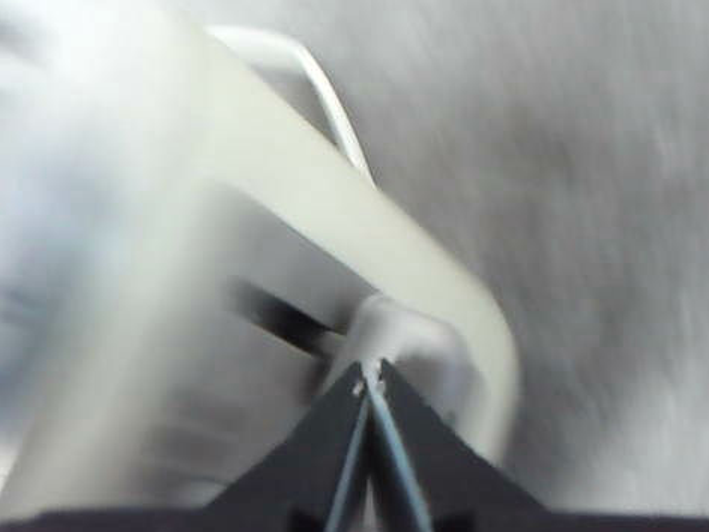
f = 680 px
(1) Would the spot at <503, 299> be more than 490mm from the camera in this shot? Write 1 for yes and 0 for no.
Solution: 0
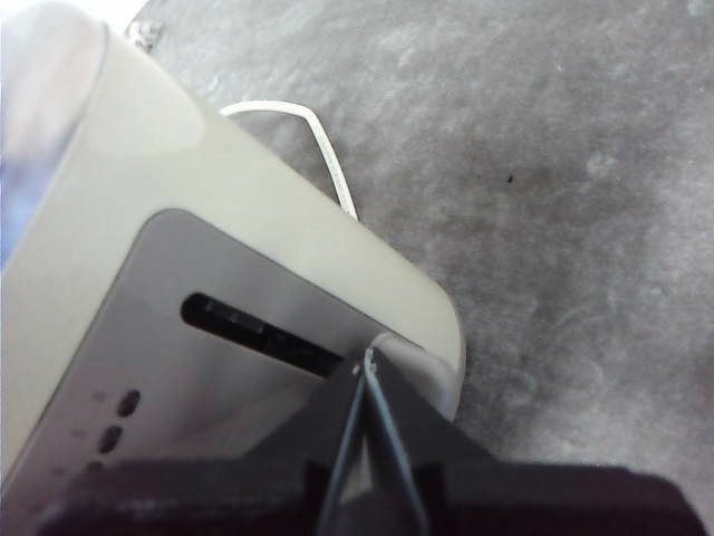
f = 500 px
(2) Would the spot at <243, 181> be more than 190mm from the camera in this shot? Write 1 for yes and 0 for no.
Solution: 0
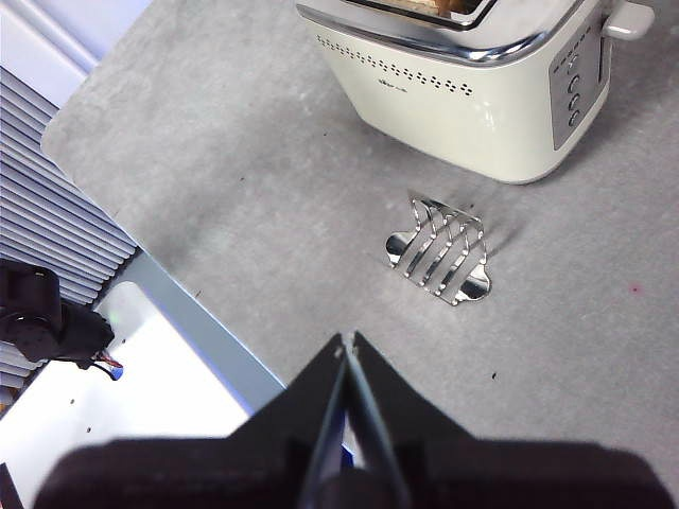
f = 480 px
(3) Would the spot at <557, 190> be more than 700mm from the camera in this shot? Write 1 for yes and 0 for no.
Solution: 0
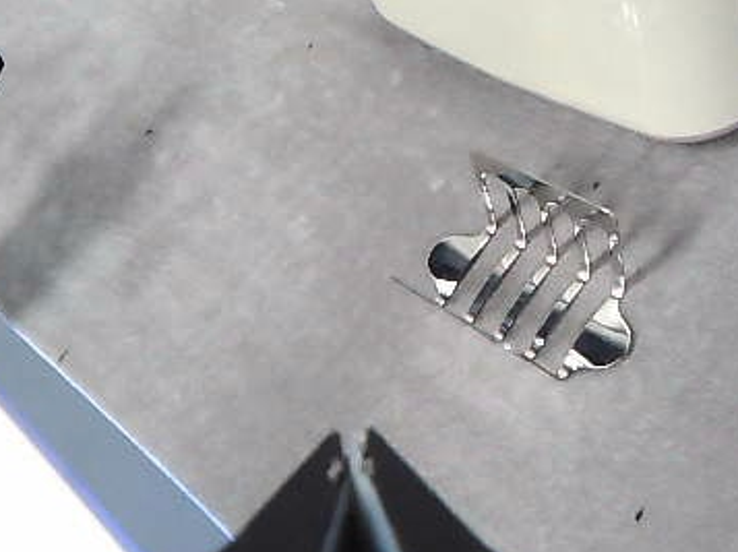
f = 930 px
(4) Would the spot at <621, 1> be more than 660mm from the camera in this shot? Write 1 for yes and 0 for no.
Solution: 0
